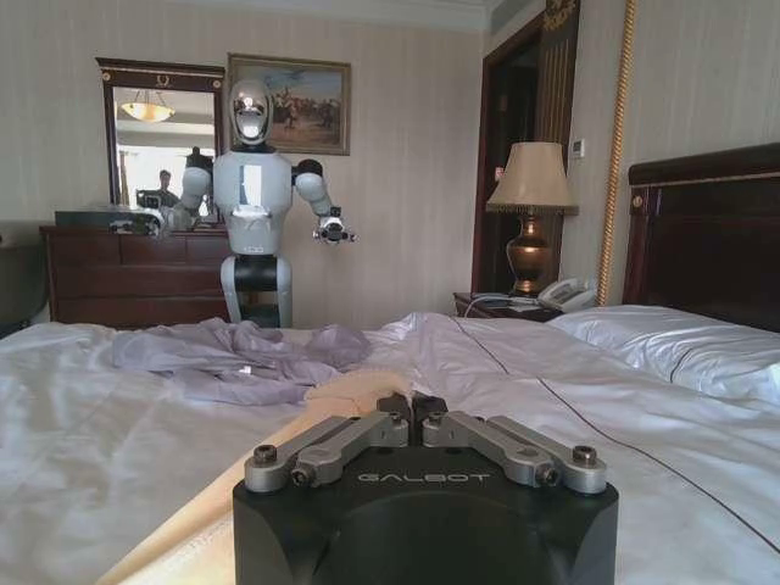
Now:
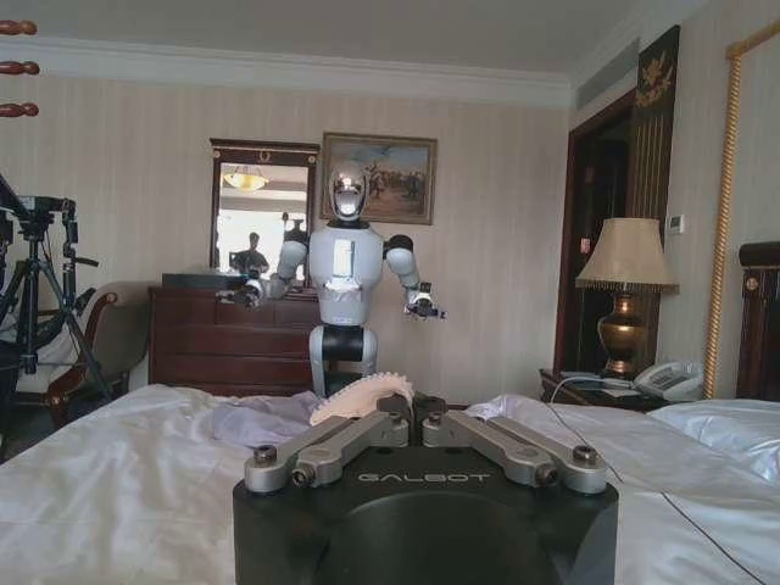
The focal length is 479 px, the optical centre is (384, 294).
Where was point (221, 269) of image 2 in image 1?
[126, 207]
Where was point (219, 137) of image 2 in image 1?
[107, 56]
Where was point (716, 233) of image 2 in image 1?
[610, 155]
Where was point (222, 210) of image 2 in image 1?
[123, 144]
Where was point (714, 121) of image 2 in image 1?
[612, 44]
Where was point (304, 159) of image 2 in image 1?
[207, 83]
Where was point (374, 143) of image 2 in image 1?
[284, 67]
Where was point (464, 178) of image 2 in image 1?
[380, 106]
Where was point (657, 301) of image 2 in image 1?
[560, 223]
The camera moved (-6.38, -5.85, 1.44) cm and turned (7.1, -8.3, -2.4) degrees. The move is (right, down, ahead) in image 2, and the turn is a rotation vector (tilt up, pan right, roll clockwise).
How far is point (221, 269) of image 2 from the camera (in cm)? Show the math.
In image 1: (126, 207)
Lens distortion: small
Without the rotation = (126, 207) rotated by (-7.1, 8.3, 2.4) degrees = (215, 262)
Disparity in y = 262 - 269 = -7 px, too small to triangulate
Depth ~ 334.9 cm
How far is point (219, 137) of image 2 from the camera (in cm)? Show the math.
In image 1: (107, 56)
Lens distortion: small
Without the rotation = (107, 56) rotated by (-7.1, 8.3, 2.4) degrees = (212, 130)
Disparity in x = 212 - 219 = -7 px, too small to triangulate
Depth ~ 335.2 cm
